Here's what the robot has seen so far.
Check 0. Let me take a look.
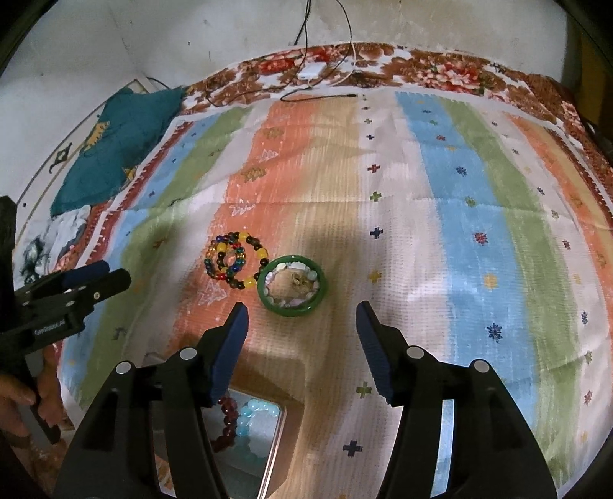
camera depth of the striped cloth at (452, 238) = 24.1 centimeters
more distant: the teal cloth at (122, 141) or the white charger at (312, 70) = the white charger
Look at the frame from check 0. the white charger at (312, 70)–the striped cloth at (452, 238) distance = 70.9 centimeters
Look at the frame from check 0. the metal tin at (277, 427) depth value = 12.3 centimeters
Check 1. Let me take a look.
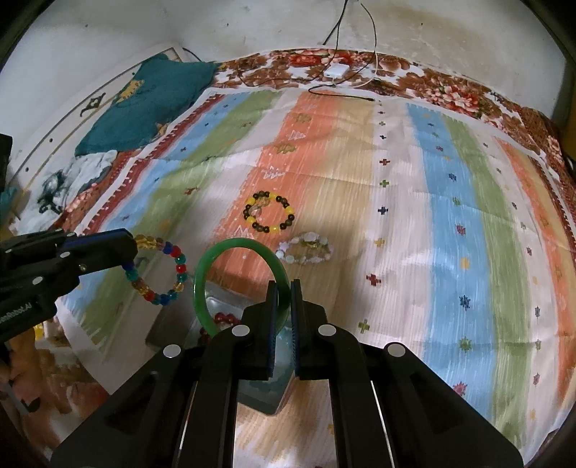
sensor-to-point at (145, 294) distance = 12.6 centimeters
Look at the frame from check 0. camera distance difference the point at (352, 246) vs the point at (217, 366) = 19.3 centimeters
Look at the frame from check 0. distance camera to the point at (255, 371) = 21.0 centimeters
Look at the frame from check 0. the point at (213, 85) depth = 71.4 centimeters
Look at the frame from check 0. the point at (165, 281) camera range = 29.1 centimeters
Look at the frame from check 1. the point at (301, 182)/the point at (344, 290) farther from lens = the point at (301, 182)
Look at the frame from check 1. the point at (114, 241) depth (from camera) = 10.1 centimeters
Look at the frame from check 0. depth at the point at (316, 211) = 30.5 centimeters
